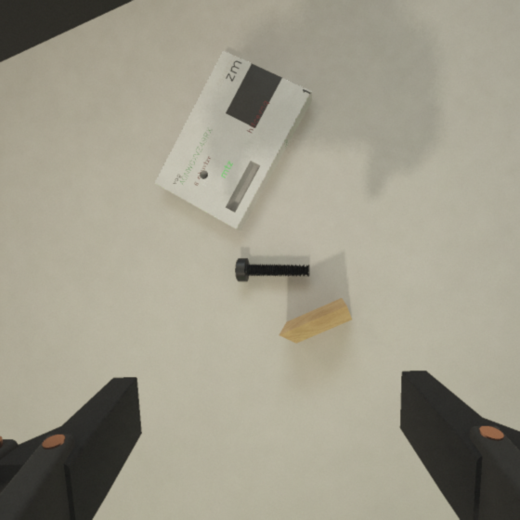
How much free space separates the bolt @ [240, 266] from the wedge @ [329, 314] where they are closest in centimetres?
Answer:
2.6
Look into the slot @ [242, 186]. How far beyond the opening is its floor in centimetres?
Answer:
1.3
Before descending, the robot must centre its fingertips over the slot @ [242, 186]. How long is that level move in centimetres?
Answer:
11.7
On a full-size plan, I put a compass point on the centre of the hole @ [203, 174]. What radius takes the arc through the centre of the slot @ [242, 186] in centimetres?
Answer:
3.4
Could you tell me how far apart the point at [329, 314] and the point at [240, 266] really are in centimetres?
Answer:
7.8
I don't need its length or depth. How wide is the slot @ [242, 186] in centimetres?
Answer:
0.9
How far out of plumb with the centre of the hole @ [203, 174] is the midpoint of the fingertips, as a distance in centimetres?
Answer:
14.1
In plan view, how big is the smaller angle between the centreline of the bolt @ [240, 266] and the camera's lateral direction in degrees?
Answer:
0
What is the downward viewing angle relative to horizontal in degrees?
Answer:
80
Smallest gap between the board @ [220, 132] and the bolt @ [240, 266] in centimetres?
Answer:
2.2
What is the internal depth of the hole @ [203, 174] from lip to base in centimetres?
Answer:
1.2
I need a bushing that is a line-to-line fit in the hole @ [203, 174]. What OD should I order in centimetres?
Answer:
0.7
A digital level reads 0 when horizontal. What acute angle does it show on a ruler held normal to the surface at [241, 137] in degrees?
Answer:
90
